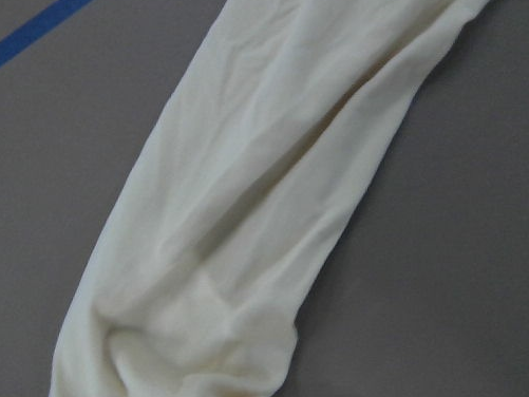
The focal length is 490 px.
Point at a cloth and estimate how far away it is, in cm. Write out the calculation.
Pixel: (248, 180)
Opposite edges: (143, 147), (337, 238)
Apparent size = sqrt((337 - 143)^2 + (238 - 147)^2) = 214 px
Actual size: about 8.5 cm
Distance from the camera = focal length * actual size / apparent size = 490 * 8.5 / 214 = 19.5 cm
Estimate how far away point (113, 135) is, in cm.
20.6
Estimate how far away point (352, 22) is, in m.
0.202
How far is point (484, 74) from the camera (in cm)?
20.8
